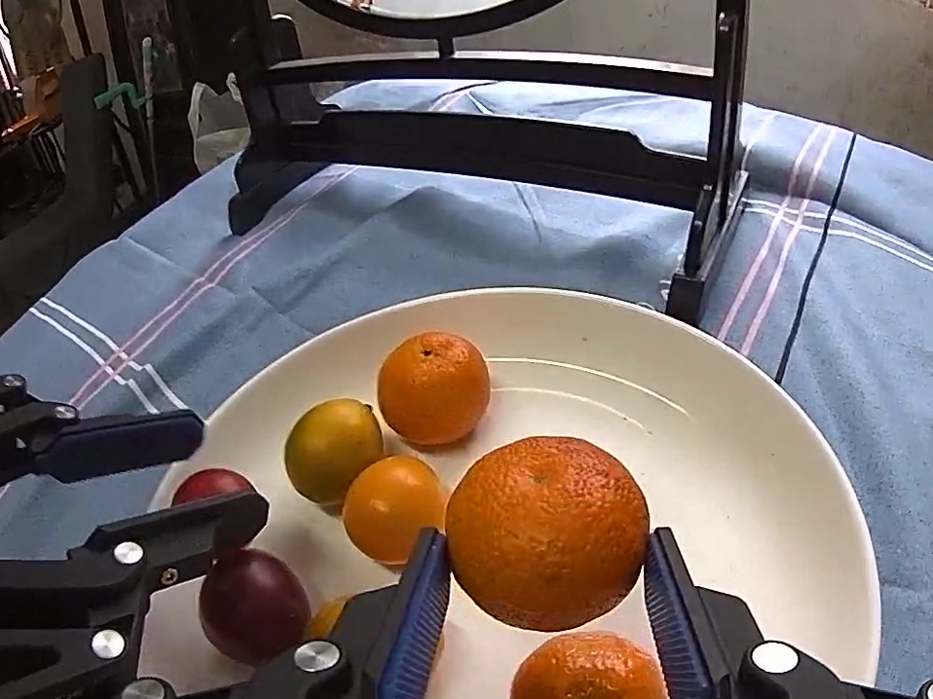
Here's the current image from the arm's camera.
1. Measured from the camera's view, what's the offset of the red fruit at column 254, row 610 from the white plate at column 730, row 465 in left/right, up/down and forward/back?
15.7 centimetres left, 3.9 centimetres down, 5.7 centimetres back
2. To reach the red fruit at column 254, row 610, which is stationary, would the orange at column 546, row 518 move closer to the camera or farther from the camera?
farther
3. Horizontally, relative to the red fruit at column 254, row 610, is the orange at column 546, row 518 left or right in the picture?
right
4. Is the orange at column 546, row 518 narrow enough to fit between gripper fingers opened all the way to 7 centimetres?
yes
